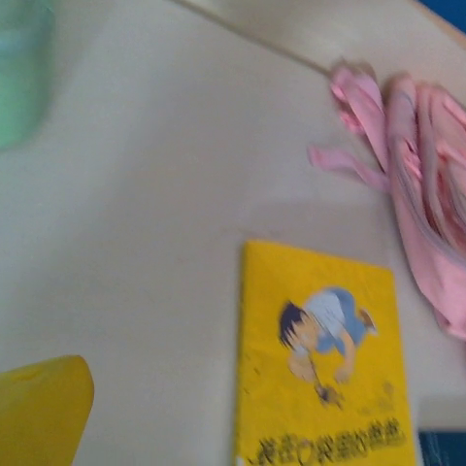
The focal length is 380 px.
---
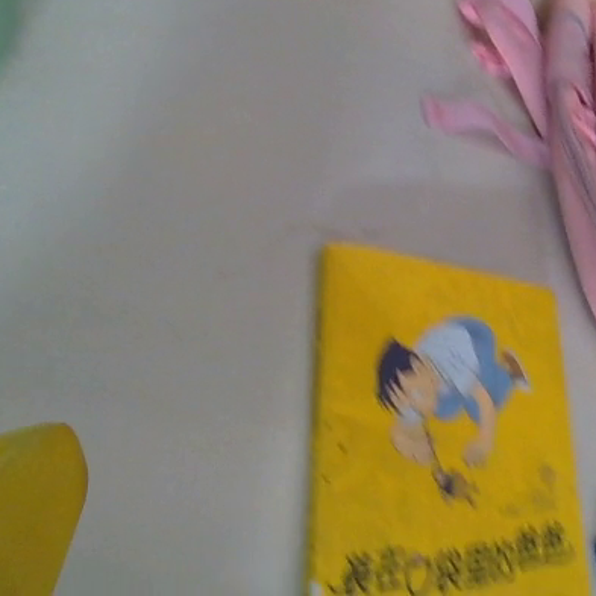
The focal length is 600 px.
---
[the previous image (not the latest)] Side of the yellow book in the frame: right.
